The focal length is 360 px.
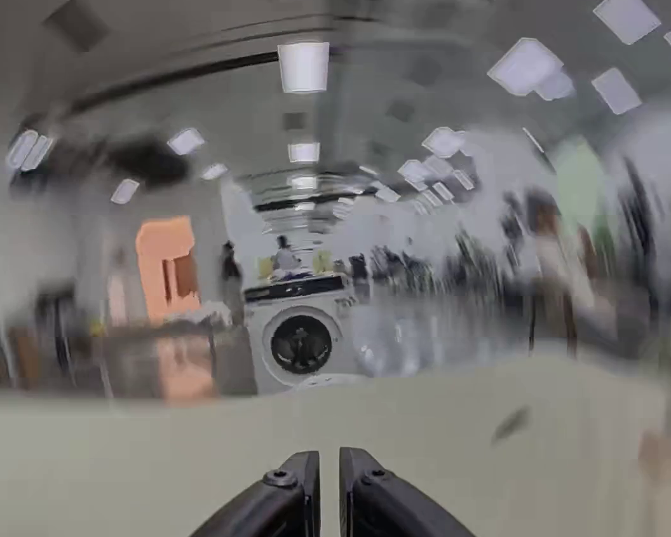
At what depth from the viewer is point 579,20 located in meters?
4.27

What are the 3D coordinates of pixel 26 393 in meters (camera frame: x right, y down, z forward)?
(-3.446, 1.302, 2.872)

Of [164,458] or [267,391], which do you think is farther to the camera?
[267,391]

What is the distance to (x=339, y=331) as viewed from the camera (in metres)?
2.06

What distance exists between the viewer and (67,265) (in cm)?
558.5

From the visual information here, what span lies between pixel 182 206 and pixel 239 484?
7148 millimetres

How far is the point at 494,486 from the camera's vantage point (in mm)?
389

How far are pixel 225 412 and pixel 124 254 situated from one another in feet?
23.04

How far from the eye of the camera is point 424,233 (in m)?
8.12

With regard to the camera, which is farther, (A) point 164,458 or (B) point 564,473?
(A) point 164,458

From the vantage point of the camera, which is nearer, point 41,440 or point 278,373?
point 41,440

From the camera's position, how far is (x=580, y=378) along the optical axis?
0.68 metres

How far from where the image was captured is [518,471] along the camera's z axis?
16.08 inches

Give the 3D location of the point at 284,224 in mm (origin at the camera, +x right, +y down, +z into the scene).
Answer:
(-1096, -976, 7792)

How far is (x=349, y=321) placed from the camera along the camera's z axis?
2077 millimetres

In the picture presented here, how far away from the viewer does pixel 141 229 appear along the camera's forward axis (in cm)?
666.3

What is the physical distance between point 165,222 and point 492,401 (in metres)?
7.25

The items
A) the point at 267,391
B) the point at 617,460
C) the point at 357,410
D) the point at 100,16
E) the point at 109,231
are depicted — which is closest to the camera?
the point at 617,460

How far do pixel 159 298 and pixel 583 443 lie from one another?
24.438 ft

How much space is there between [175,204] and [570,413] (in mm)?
7396

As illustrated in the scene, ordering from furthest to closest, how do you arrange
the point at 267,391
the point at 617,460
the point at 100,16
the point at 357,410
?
the point at 100,16 → the point at 267,391 → the point at 357,410 → the point at 617,460

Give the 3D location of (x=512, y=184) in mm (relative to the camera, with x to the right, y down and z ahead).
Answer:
(3716, -1819, 6945)

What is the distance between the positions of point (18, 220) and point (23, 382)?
282.1cm
